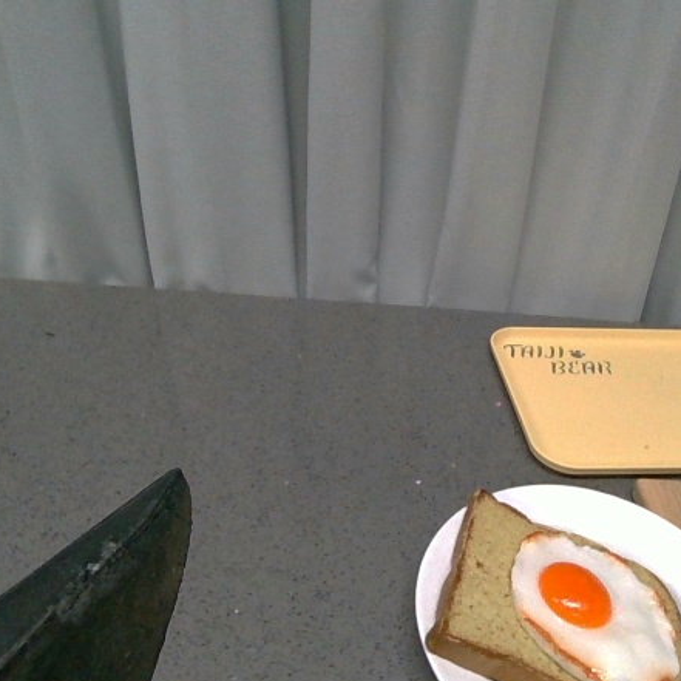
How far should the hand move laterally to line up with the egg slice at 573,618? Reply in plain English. Around 9.2 cm right.
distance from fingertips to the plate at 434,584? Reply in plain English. Close to 29.0 cm.
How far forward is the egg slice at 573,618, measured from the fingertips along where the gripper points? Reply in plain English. The egg slice at 573,618 is 14.7 cm ahead.
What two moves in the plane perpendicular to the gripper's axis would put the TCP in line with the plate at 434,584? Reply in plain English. In the end effector's frame, pointing the fingers straight at the plate at 434,584 calls for a shift of 1.9 cm right and 22.6 cm down.
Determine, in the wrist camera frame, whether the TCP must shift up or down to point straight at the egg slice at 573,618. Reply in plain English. Head down to aim at the egg slice at 573,618.
